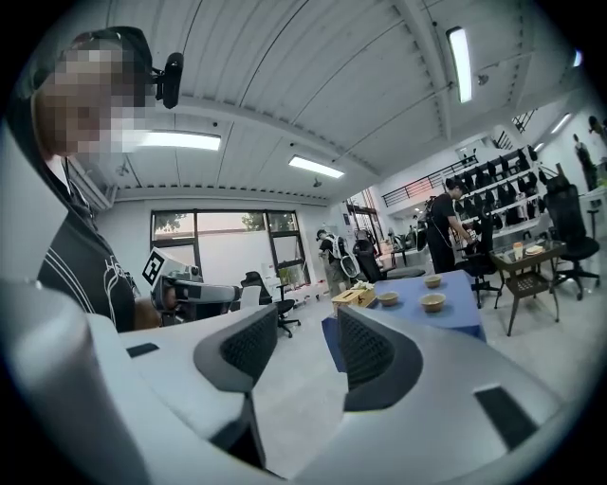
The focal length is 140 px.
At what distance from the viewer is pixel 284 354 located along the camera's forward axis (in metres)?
1.516

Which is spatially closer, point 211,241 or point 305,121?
point 305,121

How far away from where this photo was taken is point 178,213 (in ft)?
8.197

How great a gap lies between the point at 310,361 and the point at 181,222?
3463 millimetres

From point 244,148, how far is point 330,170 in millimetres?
1532

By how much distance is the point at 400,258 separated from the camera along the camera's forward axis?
3.937m

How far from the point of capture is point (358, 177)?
3617mm

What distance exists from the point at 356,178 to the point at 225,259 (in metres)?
3.905

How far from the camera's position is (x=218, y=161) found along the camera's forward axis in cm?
201.8

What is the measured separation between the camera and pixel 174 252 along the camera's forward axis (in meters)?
2.317

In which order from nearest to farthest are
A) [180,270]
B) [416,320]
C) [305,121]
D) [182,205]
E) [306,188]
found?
[180,270]
[416,320]
[305,121]
[182,205]
[306,188]

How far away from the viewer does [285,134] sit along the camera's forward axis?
5.654 ft

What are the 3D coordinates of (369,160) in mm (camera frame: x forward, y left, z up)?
(2931, -1463, 1810)

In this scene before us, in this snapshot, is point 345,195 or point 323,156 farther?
point 345,195

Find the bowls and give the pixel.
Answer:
(433, 301)

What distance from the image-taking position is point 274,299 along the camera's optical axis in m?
2.638

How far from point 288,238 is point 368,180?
2786mm

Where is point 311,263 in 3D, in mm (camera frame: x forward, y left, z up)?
(3994, -147, -720)
